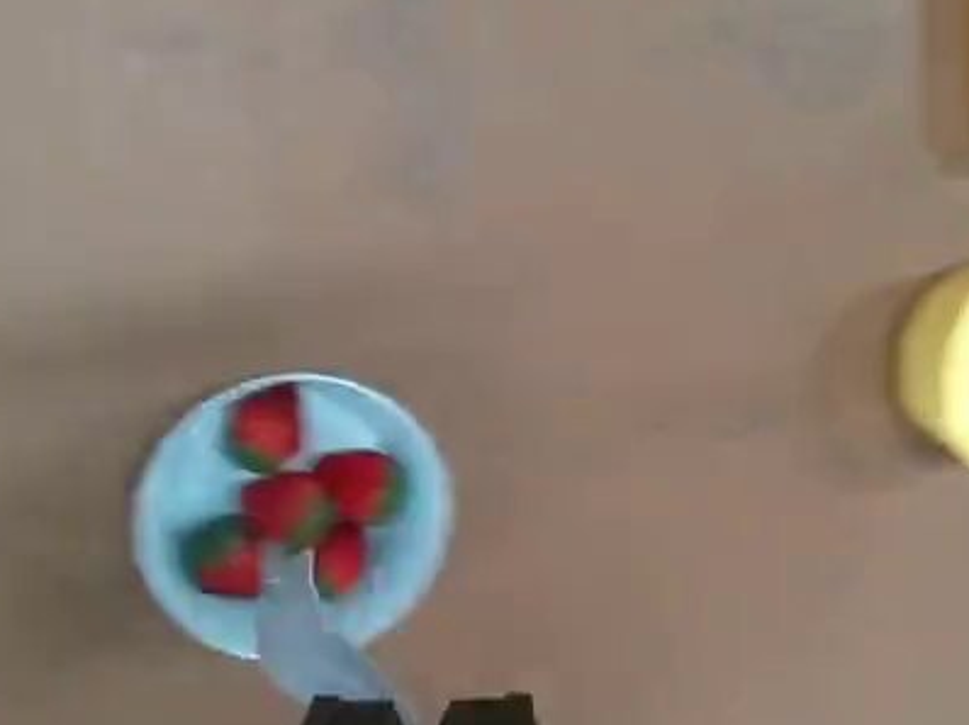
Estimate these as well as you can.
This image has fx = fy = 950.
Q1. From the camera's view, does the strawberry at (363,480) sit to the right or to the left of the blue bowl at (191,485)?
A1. Right

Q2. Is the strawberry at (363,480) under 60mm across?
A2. Yes

